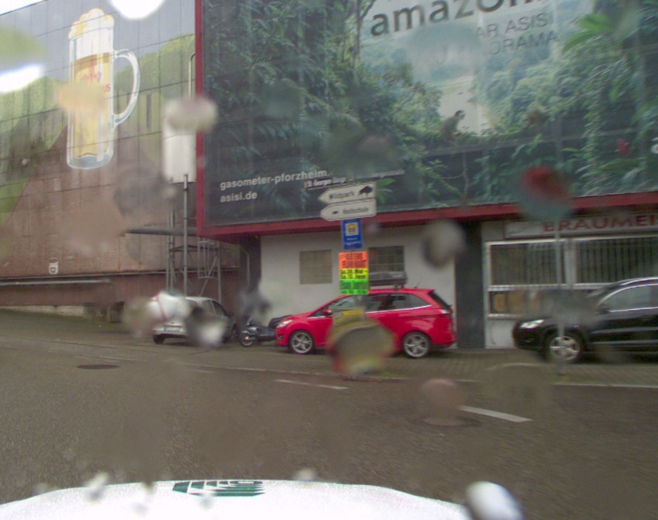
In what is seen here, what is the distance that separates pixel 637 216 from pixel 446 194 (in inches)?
164

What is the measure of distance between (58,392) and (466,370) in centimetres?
751

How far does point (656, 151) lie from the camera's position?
1380cm

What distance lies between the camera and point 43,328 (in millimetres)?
20141

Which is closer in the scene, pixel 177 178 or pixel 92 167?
pixel 177 178

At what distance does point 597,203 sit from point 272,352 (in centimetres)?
812

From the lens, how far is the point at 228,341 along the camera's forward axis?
721 inches

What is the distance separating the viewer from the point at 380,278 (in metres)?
14.4

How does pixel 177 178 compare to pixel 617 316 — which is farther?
pixel 177 178

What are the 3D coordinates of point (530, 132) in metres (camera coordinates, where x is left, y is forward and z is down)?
(-4.48, 14.34, -2.94)

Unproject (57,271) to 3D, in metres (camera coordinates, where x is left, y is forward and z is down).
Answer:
(15.00, 27.80, 0.59)

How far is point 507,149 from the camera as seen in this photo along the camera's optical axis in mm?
14472

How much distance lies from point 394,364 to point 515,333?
301 centimetres

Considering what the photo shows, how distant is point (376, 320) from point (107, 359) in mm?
6488

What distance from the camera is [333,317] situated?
1137cm

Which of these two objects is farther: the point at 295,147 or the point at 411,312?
the point at 295,147

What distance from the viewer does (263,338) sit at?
52.6 feet

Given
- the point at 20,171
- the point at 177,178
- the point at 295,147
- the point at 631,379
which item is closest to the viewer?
the point at 631,379

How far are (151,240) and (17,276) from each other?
29.1 ft

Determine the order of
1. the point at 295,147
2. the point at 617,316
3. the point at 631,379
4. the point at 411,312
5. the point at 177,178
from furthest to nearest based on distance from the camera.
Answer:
the point at 177,178 → the point at 295,147 → the point at 411,312 → the point at 617,316 → the point at 631,379

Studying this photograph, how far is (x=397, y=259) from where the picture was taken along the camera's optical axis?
1609 centimetres

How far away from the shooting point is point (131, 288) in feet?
86.3

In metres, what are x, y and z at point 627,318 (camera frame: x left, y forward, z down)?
(-5.59, 12.31, 1.16)
